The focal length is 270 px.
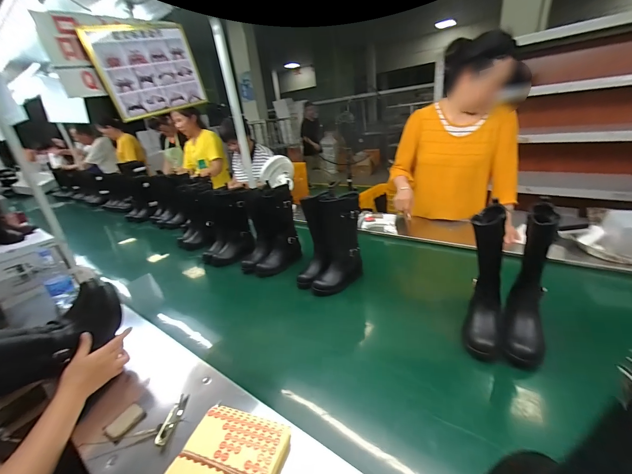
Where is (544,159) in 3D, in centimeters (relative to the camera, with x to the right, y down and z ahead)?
(169.7, -57.6, 203.0)

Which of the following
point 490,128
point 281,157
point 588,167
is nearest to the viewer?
point 490,128

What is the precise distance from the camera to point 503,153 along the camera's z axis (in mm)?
1072

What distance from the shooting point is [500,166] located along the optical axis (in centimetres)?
109.8

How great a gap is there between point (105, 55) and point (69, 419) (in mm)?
1176

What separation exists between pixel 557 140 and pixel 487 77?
1.34m

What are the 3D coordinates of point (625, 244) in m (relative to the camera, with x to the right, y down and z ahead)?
(0.896, 0.022, 0.791)

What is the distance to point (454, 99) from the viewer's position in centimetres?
106.8

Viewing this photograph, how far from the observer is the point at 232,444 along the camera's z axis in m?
0.45

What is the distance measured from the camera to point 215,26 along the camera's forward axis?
1.34 metres

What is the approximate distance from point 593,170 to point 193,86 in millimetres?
2568

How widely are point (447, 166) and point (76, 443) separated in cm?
136.9

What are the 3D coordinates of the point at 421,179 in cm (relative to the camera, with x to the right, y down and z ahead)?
(48.1, -26.1, 124.8)

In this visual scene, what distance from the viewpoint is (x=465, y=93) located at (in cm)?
103.5

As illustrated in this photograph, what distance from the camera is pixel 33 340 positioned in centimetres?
53.0

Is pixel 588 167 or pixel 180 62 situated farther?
pixel 588 167

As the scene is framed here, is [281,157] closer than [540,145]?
Yes

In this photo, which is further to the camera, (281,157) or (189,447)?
(281,157)

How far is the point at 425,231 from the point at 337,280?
660 mm

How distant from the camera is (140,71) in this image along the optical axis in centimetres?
111.2

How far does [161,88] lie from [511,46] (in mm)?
1363

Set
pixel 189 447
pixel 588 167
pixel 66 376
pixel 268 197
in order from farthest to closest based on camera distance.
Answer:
pixel 588 167 → pixel 268 197 → pixel 66 376 → pixel 189 447

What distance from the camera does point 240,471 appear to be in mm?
413
